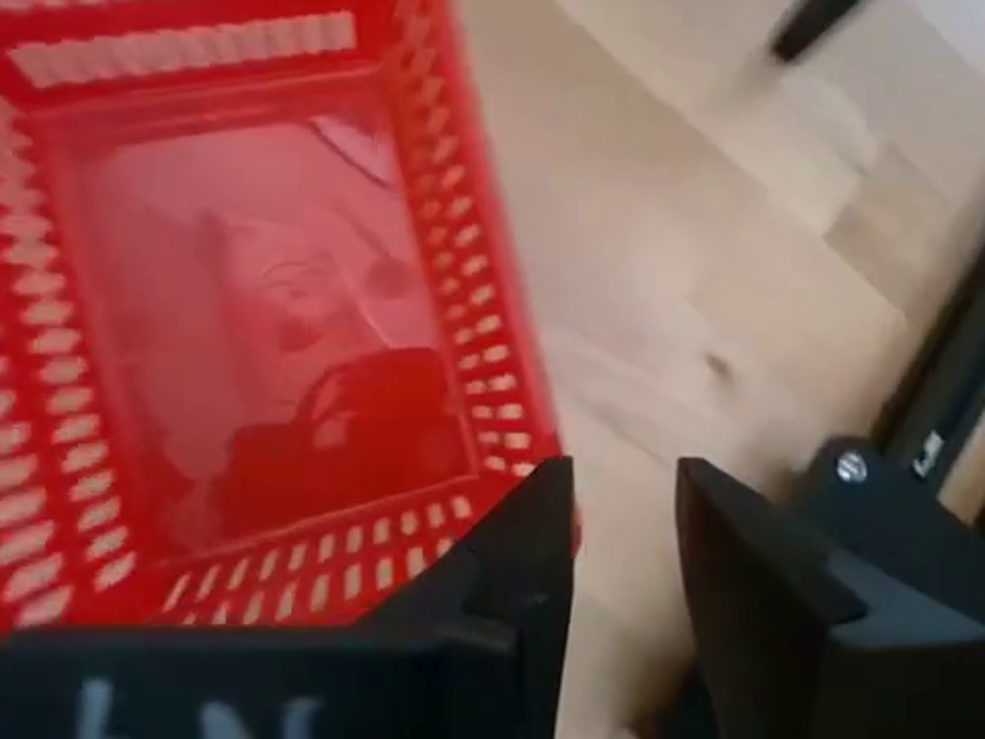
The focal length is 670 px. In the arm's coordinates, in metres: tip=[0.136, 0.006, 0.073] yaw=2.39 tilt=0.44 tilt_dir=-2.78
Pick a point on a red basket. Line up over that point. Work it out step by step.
Red basket: at (234, 409)
Going straight down, the gripper lands at: (539, 442)
Offset right in the picture ≈ -0.086 m
Offset up in the picture ≈ 0.010 m
Picture right, in the arm's axes = (cos(yaw), sin(yaw)) = (cos(2.39), sin(2.39)) = (-0.731, 0.683)
Picture up, in the arm's axes = (-sin(yaw), cos(yaw)) = (-0.683, -0.731)
Move = offset right × picture right + offset up × picture up = -0.086 × (-0.731, 0.683) + 0.010 × (-0.683, -0.731) = (0.056, -0.066) m
New position = tip + move = (0.136, 0.006) + (0.056, -0.066) = (0.192, -0.060) m
Distance to move = √(0.056² + (-0.066)²) = 0.087 m
Lined up already (within 0.02 m)? 0.087 ≥ 0.02, so no
